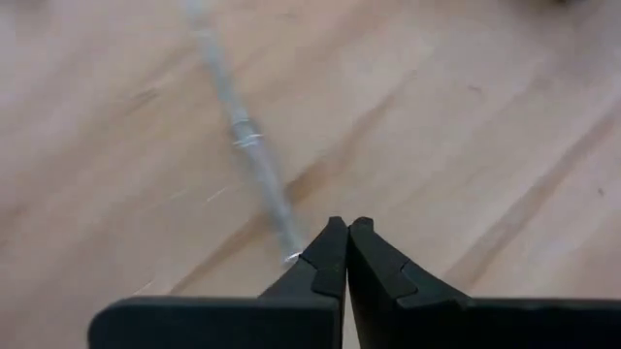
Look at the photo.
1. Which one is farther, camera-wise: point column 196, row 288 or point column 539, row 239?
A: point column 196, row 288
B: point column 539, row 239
B
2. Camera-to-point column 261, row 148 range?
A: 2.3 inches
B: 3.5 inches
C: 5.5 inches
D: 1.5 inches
C
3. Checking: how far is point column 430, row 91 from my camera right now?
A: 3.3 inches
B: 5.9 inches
B
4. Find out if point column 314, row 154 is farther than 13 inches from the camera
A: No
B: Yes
A
